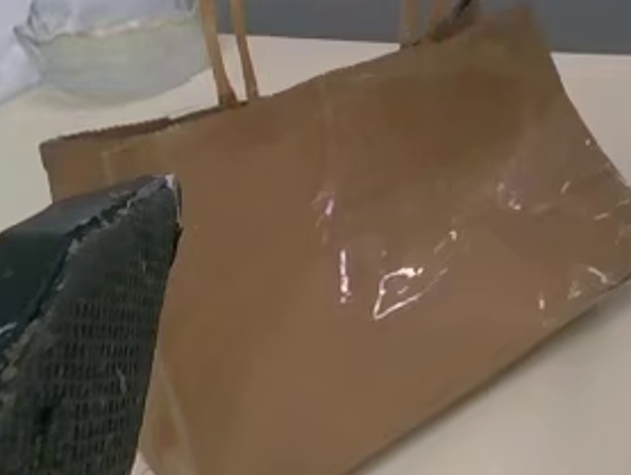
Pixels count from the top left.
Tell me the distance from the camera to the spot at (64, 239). 0.079 m
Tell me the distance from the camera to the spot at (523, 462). 0.324 m
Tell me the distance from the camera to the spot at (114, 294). 0.087 m
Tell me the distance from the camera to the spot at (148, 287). 0.099 m
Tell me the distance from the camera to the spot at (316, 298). 0.323 m
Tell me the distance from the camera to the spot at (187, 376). 0.299 m
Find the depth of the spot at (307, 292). 0.321 m
